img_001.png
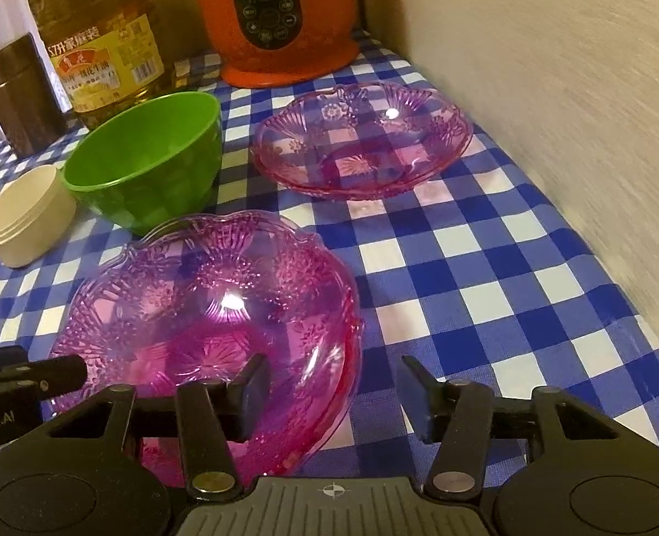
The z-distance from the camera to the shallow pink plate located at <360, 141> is fifteen inches.
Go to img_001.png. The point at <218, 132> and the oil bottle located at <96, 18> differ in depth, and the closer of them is the point at <218, 132>.
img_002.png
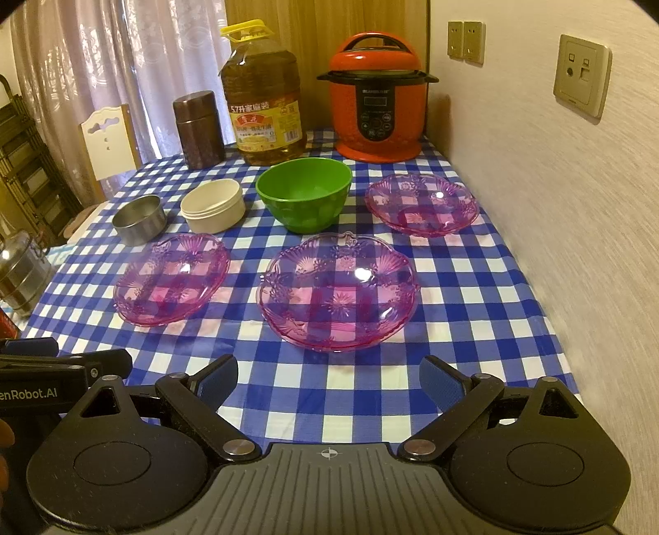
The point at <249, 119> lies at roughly twenty-three inches from the camera.
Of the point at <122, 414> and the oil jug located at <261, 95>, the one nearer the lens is the point at <122, 414>.
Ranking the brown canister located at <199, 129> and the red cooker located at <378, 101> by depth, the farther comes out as the brown canister.
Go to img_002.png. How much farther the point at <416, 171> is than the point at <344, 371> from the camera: eleven inches.
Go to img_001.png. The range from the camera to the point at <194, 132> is fourteen inches.
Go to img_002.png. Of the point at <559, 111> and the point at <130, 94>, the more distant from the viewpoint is the point at <130, 94>.
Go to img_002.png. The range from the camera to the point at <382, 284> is fifteen inches.
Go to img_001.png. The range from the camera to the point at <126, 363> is eight inches.
